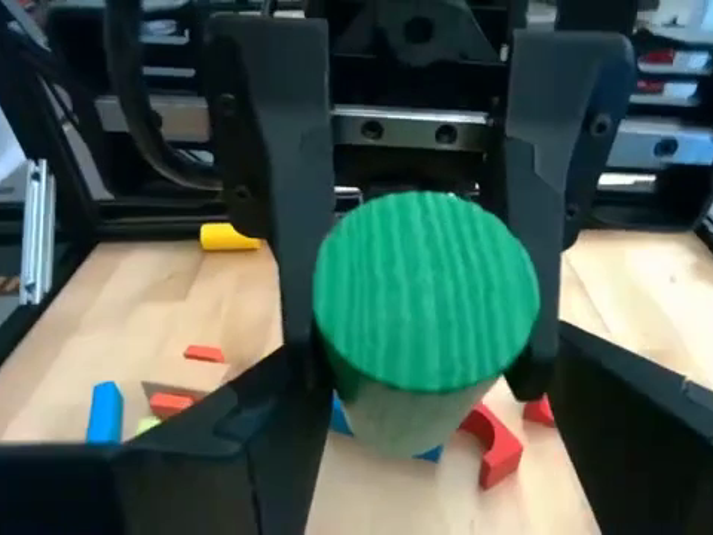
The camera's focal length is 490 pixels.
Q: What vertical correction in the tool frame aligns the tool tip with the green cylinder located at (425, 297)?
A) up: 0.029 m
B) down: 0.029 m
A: A
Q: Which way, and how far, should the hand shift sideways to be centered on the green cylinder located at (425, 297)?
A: Left: 0.005 m
